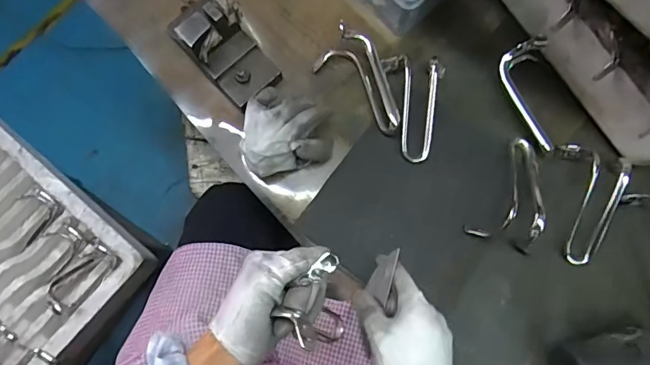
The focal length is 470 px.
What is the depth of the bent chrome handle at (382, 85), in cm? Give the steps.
Endpoints: (320, 55), (400, 123)
Actual size ≈ 11.4 cm
Apparent size = √((400 - 320)² + (123 - 55)²) = 105 px
Depth = focal length · actual size / apparent size = 470 · 11.4 / 105 = 51.0 cm
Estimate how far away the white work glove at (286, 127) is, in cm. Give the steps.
Endpoints: (239, 142), (333, 142)
Actual size ≈ 9.7 cm
Apparent size = 333 - 239 = 94 px
Depth = focal length · actual size / apparent size = 470 · 9.7 / 94 = 48.5 cm
